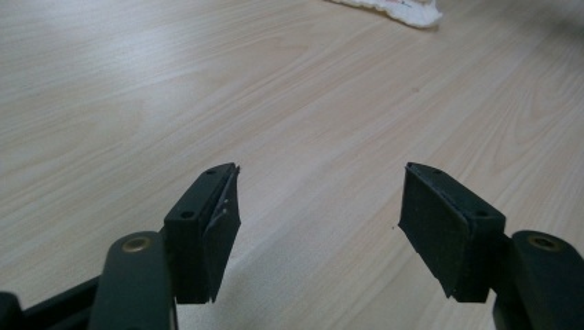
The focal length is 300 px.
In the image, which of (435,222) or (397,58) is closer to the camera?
(435,222)

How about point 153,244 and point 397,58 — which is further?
point 397,58

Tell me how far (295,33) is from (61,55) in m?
0.172

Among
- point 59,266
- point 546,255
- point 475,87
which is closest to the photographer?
point 546,255

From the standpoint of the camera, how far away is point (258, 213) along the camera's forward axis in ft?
0.513

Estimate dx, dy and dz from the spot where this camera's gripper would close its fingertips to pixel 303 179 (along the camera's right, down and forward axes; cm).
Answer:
(-0.3, 0.1, 5.9)

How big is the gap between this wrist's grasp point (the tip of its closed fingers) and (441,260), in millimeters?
49

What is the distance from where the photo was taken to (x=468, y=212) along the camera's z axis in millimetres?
70

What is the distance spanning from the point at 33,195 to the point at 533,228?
10.72 inches

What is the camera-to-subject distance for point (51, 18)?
0.219 m

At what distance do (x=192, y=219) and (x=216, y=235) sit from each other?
0.042 ft

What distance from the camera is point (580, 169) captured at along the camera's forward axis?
0.694 ft

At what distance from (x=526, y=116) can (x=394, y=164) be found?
0.138 meters

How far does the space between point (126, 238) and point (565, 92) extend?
1.157ft

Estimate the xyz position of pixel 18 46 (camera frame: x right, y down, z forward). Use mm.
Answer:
(-182, -79, 197)

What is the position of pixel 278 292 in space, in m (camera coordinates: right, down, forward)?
(-0.006, 0.058, 0.136)

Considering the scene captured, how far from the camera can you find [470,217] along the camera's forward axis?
0.225ft

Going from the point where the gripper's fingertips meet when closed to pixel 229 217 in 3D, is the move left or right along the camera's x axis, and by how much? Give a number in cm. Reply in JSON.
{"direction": "left", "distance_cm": 2.8}

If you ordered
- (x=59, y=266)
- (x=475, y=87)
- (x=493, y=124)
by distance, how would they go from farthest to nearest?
(x=475, y=87) → (x=493, y=124) → (x=59, y=266)

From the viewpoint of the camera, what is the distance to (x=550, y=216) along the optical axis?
0.184 metres

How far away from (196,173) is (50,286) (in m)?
0.078

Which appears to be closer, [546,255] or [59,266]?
[546,255]

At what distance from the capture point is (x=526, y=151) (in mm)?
214

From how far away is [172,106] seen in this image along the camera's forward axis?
0.189 metres

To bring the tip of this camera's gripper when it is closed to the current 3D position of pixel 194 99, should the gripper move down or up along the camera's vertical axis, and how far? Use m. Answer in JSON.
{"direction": "up", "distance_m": 0.050}

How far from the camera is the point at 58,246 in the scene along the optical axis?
5.21 inches

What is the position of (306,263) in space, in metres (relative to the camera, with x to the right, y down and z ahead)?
(0.007, 0.048, 0.146)
